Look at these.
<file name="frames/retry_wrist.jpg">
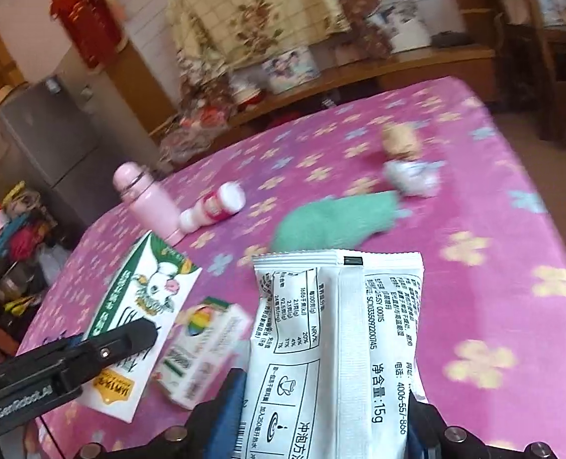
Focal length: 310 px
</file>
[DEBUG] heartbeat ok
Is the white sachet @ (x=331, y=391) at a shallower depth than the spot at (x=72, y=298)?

yes

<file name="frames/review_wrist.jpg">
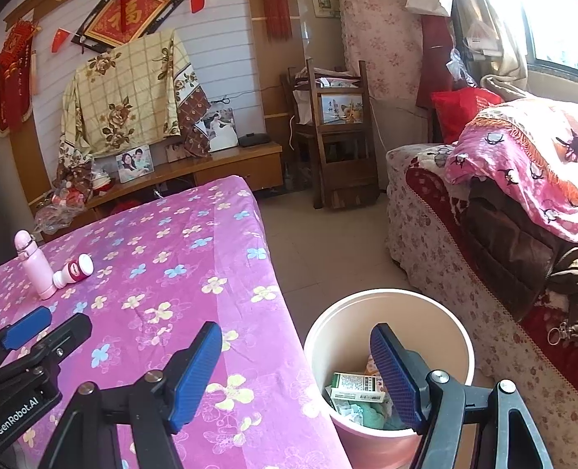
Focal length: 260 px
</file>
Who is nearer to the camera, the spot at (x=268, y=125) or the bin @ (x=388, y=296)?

the bin @ (x=388, y=296)

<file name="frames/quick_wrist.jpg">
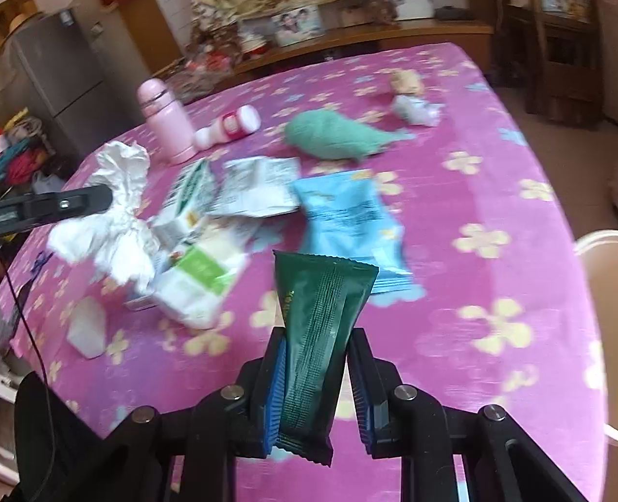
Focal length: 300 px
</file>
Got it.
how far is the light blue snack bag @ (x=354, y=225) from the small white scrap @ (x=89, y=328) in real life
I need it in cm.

around 28.4 cm

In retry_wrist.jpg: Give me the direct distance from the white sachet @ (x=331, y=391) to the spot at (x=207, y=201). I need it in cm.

around 40.8 cm

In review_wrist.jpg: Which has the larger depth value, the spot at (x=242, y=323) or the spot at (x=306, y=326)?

the spot at (x=306, y=326)

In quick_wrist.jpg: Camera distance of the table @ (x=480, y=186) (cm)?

around 23.9 cm

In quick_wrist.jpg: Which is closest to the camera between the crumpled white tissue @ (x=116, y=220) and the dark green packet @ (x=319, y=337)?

the dark green packet

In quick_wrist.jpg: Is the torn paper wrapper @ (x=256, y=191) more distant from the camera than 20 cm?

yes

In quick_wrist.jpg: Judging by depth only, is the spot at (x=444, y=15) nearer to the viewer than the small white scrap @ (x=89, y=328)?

no

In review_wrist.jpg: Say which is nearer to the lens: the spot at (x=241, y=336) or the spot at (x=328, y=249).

the spot at (x=241, y=336)

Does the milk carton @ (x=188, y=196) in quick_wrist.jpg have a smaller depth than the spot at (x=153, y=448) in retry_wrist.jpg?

no

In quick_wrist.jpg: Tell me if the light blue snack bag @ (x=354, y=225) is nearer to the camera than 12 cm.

no

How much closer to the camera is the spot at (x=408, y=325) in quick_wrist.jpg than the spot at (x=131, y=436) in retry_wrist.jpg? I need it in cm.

5.4 cm

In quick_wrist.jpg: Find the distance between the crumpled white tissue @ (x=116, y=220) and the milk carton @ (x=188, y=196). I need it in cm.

around 13.6 cm

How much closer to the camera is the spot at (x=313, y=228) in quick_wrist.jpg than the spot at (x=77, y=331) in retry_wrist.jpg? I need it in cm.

28.8 cm

